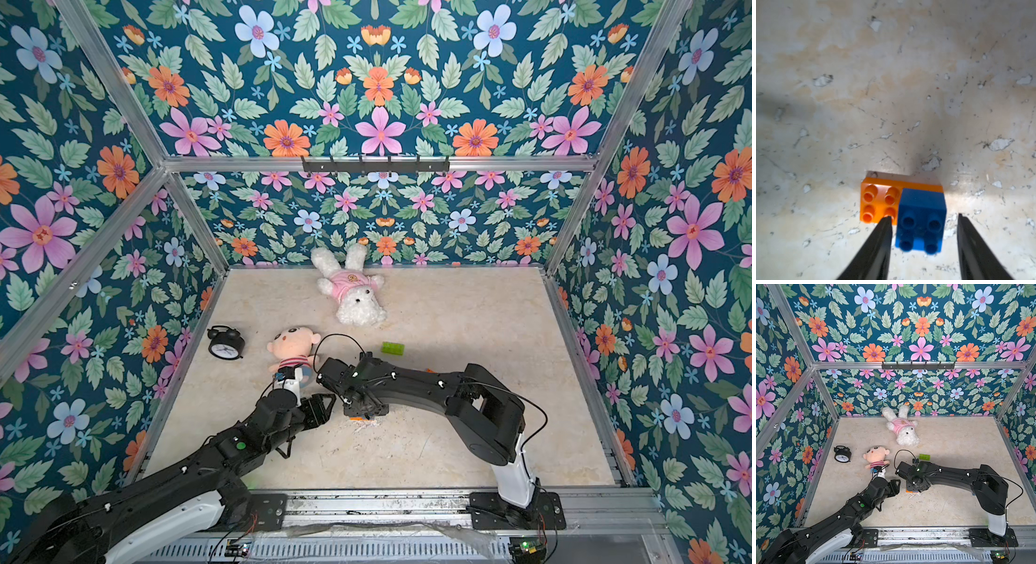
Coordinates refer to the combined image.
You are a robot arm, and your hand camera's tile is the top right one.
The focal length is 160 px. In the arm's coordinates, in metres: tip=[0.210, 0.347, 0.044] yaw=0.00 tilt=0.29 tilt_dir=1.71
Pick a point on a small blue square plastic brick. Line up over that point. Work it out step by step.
Small blue square plastic brick: pixel (921, 211)
Spot straight below the gripper: (918, 226)
Offset right in the image ≈ 0.002 m
Offset up in the image ≈ 0.010 m
Image right, in the arm's axes = (cos(yaw), sin(yaw)) = (cos(0.00), sin(0.00)) = (1.000, 0.000)
Image up, in the arm's axes = (-sin(yaw), cos(yaw)) = (0.000, 1.000)
Move = offset right × image right + offset up × image up = 0.002 × (1.000, 0.000) + 0.010 × (0.000, 1.000) = (0.002, 0.010) m
New position = tip + move = (0.210, 0.347) + (0.002, 0.010) = (0.212, 0.357) m
Length of the move = √(0.002² + 0.010²) = 0.010 m
Lined up already (within 0.02 m)? 0.010 < 0.02, so yes
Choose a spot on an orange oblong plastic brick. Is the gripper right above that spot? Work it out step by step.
Orange oblong plastic brick: pixel (877, 201)
Spot straight below the gripper: (918, 226)
Offset right in the image ≈ -0.030 m
Offset up in the image ≈ 0.003 m
Image right, in the arm's axes = (cos(yaw), sin(yaw)) = (cos(0.00), sin(0.00)) = (1.000, 0.000)
Image up, in the arm's axes = (-sin(yaw), cos(yaw)) = (0.000, 1.000)
Move = offset right × image right + offset up × image up = -0.030 × (1.000, 0.000) + 0.003 × (0.000, 1.000) = (-0.030, 0.003) m
New position = tip + move = (0.210, 0.347) + (-0.030, 0.003) = (0.180, 0.350) m
Length of the move = √((-0.030)² + 0.003²) = 0.030 m
Lined up (within 0.02 m)? 0.030 ≥ 0.02, so no
